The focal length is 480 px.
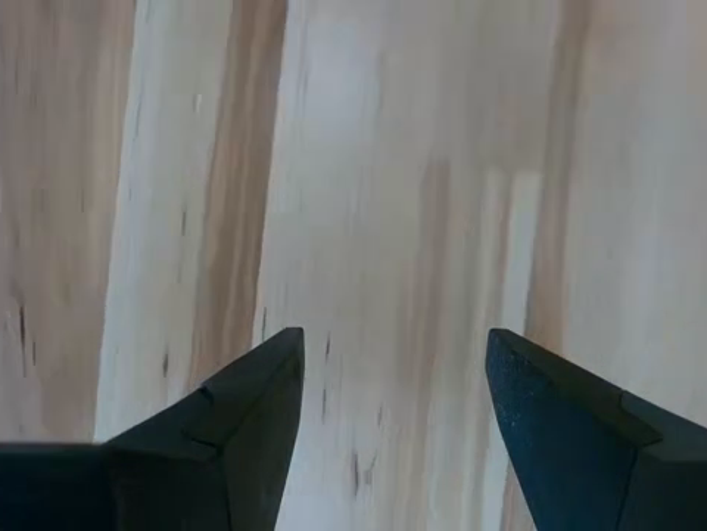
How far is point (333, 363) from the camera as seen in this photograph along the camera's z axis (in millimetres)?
156

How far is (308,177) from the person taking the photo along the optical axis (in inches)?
6.02

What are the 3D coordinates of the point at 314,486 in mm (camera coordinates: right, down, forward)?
(-13, 73, 158)

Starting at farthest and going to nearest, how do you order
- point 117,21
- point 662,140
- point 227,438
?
point 662,140
point 117,21
point 227,438

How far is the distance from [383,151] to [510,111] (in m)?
0.045

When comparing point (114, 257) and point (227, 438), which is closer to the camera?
point (227, 438)

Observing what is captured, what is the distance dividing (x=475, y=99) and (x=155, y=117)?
102mm

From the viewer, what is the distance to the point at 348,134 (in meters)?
0.154

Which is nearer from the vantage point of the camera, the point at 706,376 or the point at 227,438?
the point at 227,438

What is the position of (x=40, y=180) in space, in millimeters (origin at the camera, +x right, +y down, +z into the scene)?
(-94, -25, 144)

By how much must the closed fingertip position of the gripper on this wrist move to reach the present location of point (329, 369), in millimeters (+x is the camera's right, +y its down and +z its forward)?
(-20, 14, 47)

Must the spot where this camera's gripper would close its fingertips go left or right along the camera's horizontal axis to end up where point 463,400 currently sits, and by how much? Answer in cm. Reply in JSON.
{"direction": "right", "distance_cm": 2.6}

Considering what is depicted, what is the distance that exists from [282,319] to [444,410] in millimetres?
63

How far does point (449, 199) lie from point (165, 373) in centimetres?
10.7

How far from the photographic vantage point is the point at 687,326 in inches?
6.71

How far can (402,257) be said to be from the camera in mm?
157

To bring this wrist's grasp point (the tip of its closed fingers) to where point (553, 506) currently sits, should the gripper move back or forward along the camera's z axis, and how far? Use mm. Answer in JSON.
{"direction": "back", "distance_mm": 30}

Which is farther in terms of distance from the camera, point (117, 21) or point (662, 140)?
point (662, 140)

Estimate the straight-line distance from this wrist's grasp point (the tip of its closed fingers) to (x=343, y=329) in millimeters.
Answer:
49

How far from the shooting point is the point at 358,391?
0.158m

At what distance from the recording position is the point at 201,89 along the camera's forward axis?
148mm

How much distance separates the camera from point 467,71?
0.516 ft

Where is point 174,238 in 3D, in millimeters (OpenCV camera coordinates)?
(-56, -8, 149)

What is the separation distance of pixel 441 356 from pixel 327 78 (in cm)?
9.8

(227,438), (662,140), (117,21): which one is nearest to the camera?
(227,438)

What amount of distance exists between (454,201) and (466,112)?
2.9cm

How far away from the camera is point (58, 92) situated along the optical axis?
143mm
